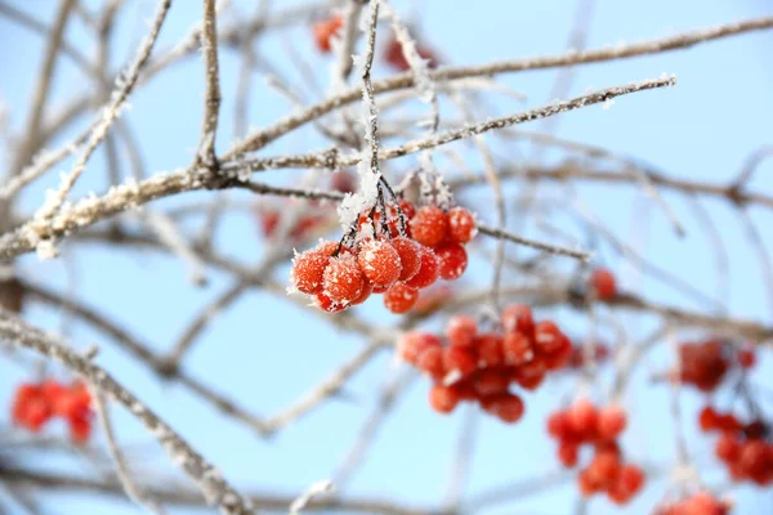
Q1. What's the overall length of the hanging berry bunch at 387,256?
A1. 4.0 cm

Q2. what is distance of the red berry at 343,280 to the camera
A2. 25.6 cm

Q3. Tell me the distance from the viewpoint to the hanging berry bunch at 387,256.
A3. 25.4 cm

